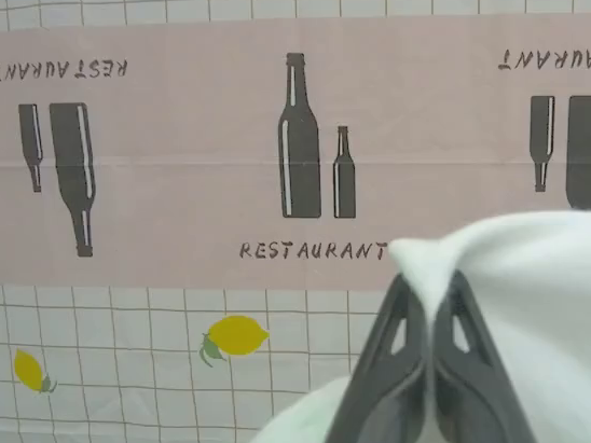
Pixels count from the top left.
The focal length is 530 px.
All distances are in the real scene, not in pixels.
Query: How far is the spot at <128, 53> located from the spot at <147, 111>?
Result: About 2.6 in apart.
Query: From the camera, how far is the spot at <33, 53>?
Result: Around 26.6 in.
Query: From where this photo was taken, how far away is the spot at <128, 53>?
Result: I'd say 25.4 in.
